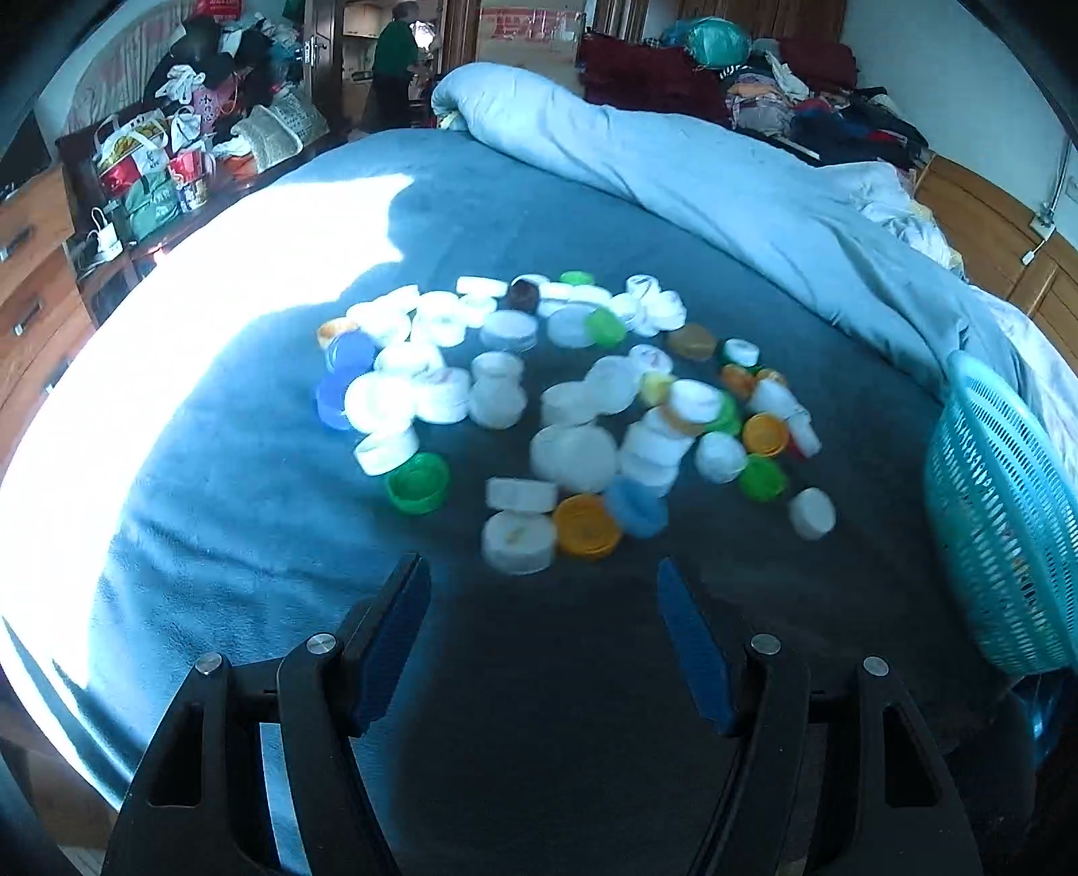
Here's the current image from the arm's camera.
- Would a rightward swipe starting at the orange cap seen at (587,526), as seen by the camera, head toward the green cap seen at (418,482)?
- No.
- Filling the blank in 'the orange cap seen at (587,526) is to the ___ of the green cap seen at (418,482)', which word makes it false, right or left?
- Left.
